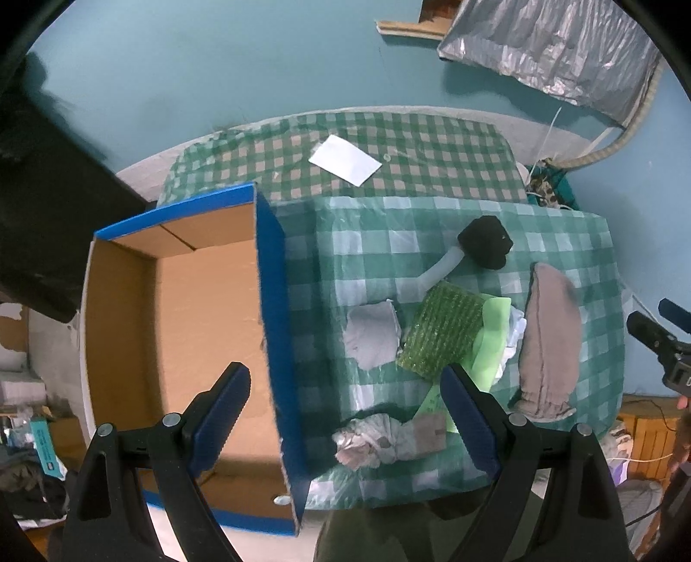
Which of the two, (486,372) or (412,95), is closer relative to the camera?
(486,372)

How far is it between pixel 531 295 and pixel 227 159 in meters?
0.88

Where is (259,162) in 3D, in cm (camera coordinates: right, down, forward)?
(-26.5, -40.0, 72.6)

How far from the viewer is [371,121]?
27.40 inches

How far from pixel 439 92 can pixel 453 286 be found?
29.05 inches

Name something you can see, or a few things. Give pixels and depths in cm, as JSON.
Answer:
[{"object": "crumpled white-and-grey rag", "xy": [376, 441], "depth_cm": 22.6}, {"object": "pale grey folded cloth", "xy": [374, 340], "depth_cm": 25.3}, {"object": "light green foam sheet", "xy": [490, 342], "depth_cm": 24.3}]

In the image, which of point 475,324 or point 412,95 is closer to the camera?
point 475,324

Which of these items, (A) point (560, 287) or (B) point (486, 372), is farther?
(A) point (560, 287)

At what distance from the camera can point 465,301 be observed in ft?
0.86

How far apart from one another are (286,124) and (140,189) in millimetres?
720

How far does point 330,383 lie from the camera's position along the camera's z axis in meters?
0.28

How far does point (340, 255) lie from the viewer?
308 millimetres

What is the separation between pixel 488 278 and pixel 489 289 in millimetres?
15

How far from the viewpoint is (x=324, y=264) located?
1.002 feet

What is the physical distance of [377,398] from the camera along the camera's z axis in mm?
275

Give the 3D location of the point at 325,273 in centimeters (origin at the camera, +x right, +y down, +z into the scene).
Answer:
(-2.2, -1.9, 30.3)

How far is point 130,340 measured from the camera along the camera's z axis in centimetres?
27.1

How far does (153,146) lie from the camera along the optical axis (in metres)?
0.65
